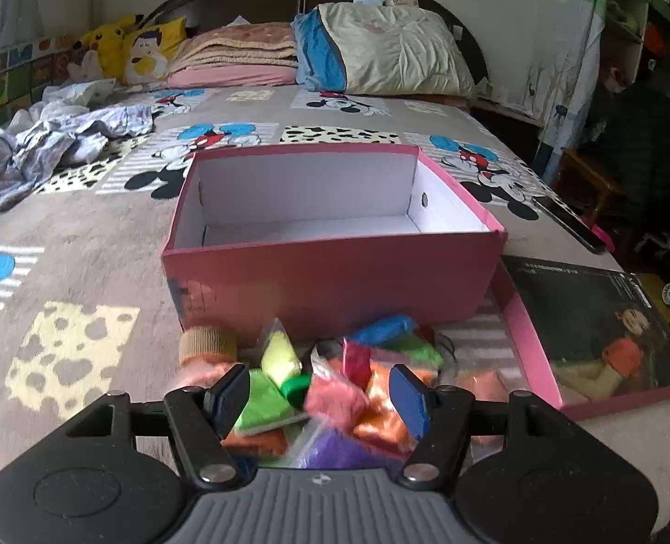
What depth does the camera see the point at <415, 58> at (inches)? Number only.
42.5
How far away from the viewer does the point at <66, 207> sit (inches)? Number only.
17.8
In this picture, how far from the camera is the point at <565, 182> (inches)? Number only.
57.2
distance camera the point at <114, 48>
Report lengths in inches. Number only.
47.2
